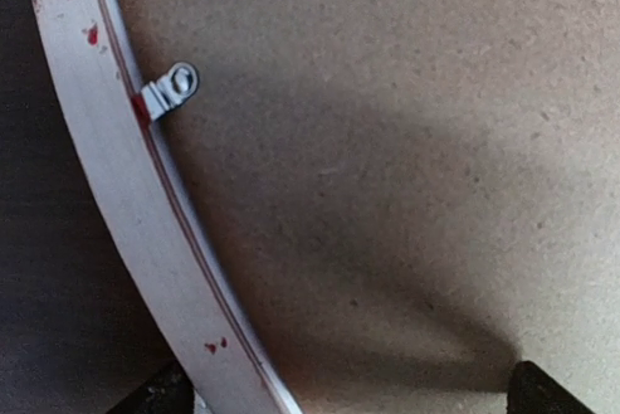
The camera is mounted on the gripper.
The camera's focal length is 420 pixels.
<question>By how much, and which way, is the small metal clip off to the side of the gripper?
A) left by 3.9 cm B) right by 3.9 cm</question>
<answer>A</answer>
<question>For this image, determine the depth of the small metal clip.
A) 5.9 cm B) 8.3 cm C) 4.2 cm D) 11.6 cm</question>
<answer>B</answer>
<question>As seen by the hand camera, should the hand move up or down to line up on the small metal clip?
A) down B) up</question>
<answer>B</answer>
